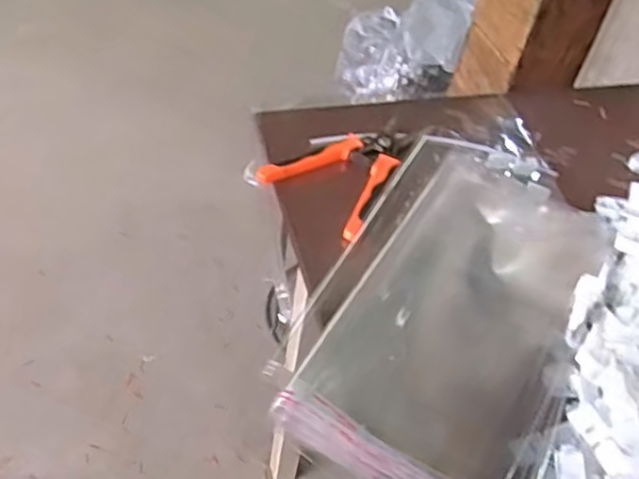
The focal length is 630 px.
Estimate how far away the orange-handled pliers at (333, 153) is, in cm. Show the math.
Edge pixels: (414, 137), (342, 243)
Actual span parallel to the image plane ≈ 13.7 cm
Apparent span = sqrt((414 - 342)^2 + (243 - 137)^2) = 128 px
Distance from the camera = focal length * actual span / apparent span = 630 * 13.7 / 128 = 67.4 cm
